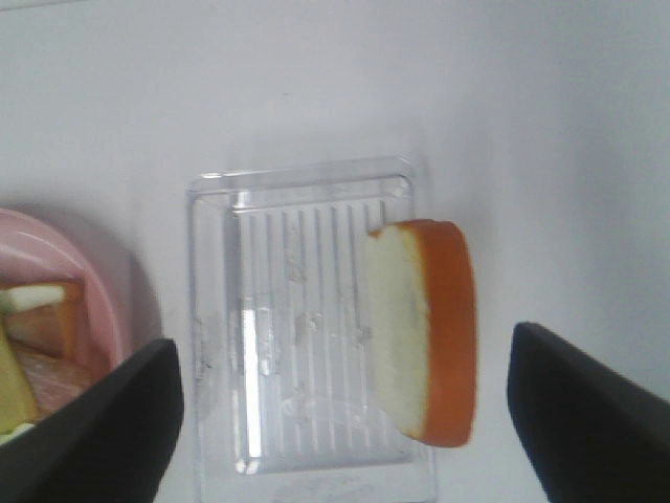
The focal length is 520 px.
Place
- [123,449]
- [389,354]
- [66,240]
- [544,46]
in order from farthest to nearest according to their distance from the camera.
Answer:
[544,46] > [66,240] > [389,354] > [123,449]

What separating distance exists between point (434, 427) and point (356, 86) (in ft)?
0.750

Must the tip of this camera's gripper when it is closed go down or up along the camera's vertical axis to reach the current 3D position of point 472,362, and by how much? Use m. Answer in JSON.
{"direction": "down", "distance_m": 0.021}

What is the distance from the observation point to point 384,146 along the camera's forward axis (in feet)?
1.151

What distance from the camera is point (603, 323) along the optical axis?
332 mm

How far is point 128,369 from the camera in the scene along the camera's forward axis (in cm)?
10.0

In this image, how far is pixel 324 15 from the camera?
0.360m

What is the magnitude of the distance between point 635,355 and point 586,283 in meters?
0.053

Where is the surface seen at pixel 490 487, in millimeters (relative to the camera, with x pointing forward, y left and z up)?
(329, -96, -159)

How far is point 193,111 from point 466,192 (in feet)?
0.633

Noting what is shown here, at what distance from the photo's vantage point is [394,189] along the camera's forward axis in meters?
0.347

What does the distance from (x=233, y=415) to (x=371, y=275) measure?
130mm

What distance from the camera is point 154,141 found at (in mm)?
361

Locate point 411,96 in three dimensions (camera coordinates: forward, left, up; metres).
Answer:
(0.352, -0.051, 0.091)

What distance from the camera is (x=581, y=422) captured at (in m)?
0.090

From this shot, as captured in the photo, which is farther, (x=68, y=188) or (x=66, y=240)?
(x=68, y=188)

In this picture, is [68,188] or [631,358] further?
[68,188]

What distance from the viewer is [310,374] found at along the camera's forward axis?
0.341 meters

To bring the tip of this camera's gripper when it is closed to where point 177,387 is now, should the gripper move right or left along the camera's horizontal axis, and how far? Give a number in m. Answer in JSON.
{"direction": "left", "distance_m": 0.036}

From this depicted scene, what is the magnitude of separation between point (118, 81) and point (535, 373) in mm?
348

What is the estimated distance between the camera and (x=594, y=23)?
34.7 cm

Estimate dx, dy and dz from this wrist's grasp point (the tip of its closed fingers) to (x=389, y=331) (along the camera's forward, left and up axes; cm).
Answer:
(14.7, -2.8, -1.9)

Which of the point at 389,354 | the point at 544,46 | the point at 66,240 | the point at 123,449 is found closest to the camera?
the point at 123,449

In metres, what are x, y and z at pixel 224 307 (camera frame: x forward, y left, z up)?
(0.348, 0.074, -0.050)

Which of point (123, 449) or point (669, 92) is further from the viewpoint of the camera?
point (669, 92)

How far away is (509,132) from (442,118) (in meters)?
0.044

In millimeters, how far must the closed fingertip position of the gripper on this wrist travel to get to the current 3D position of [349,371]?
227
